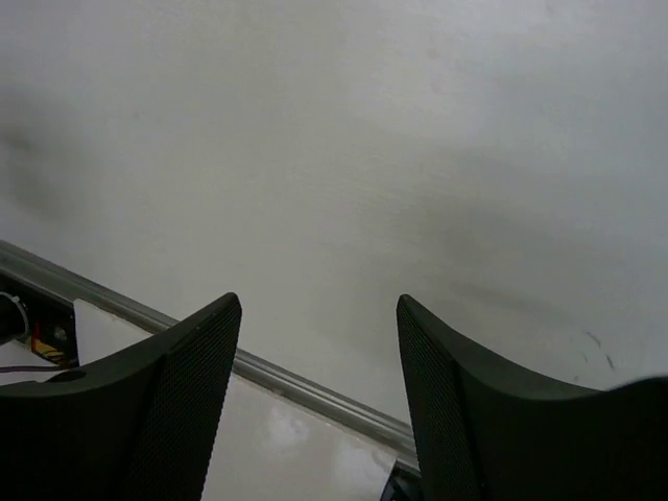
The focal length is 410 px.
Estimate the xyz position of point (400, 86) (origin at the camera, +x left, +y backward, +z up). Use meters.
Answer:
(-0.045, -0.276, 0.116)

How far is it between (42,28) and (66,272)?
0.864ft

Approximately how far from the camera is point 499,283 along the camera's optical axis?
0.970 ft

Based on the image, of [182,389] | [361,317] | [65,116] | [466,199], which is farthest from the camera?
[65,116]

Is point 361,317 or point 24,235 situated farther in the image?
point 24,235

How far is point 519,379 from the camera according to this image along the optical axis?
7.5 cm

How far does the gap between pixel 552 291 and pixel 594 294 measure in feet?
0.083

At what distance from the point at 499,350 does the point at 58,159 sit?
1.526 feet

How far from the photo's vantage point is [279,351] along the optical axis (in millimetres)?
399

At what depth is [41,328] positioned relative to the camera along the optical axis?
20.80 inches

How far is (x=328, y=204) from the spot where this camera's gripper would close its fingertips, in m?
0.186

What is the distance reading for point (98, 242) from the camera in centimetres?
44.6

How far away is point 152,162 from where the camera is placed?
1.243ft

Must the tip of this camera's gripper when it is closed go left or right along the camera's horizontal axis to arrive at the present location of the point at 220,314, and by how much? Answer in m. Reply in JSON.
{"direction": "left", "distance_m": 0.028}

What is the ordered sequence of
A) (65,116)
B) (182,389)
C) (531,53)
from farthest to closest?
(65,116) → (531,53) → (182,389)

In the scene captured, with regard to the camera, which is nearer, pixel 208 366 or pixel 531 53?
pixel 208 366

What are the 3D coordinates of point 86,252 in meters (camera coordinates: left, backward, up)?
(0.281, -0.459, 0.005)

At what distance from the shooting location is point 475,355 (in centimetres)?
9.1

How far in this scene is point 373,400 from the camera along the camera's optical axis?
0.376m

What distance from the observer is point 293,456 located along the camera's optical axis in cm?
43.4

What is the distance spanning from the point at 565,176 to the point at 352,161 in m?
0.143

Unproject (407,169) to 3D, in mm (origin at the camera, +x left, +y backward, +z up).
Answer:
(-52, -293, 62)

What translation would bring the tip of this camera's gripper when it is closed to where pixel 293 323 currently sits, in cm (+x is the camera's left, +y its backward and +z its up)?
(3.1, -23.1, -4.5)

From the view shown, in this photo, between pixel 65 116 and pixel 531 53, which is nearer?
pixel 531 53

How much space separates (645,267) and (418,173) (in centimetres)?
15.7

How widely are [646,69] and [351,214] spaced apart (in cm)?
20.0

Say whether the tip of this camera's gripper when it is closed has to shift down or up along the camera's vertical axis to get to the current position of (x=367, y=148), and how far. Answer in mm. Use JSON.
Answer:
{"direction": "up", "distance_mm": 96}
